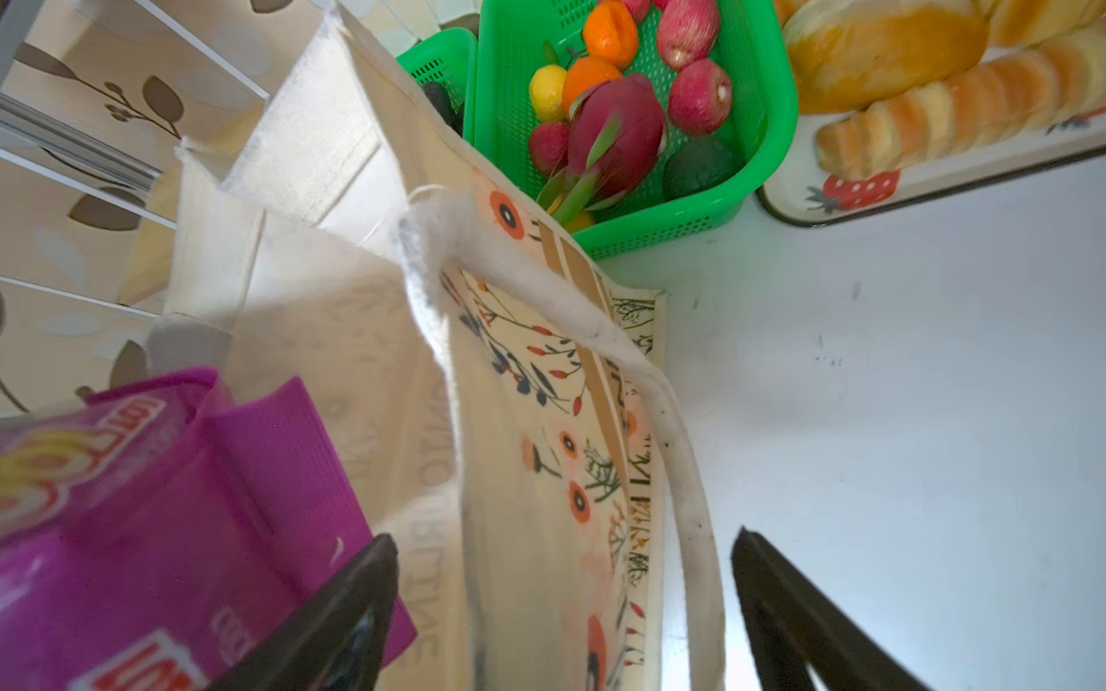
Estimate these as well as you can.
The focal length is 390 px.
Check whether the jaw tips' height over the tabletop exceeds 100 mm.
Yes
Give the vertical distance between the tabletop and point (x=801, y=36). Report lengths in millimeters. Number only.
51
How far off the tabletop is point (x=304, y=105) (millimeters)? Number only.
290
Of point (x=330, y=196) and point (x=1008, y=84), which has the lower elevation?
point (x=1008, y=84)
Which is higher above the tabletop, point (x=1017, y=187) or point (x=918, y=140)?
point (x=918, y=140)
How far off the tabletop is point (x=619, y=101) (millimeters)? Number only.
93
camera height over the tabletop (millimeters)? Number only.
343
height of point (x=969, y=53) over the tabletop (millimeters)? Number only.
28
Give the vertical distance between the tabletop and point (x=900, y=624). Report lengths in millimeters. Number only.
0
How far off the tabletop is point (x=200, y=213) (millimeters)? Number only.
276
